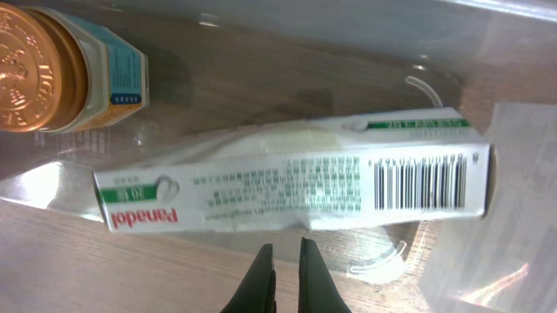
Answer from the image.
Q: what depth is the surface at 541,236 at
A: 13.7 cm
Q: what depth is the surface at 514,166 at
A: 13.2 cm
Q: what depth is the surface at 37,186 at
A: 16.0 cm
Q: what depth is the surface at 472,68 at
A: 12.4 cm
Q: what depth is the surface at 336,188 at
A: 8.5 cm
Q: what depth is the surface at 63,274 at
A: 17.1 cm
